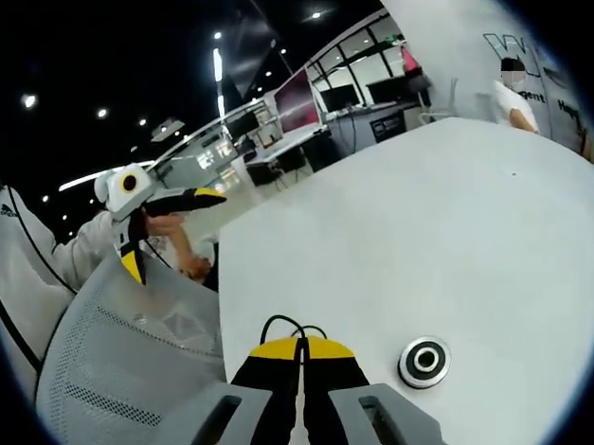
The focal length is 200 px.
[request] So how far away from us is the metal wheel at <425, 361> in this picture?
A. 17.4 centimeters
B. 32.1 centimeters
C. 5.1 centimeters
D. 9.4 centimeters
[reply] D.
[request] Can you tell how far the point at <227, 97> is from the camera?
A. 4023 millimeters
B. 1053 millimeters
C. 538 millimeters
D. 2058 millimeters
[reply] A.
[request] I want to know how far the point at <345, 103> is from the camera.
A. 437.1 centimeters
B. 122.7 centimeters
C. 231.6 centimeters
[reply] C.
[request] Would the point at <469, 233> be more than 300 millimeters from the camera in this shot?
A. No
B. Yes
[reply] A.
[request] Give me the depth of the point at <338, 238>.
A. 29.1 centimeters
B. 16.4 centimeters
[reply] A.
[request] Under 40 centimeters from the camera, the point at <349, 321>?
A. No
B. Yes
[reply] B.
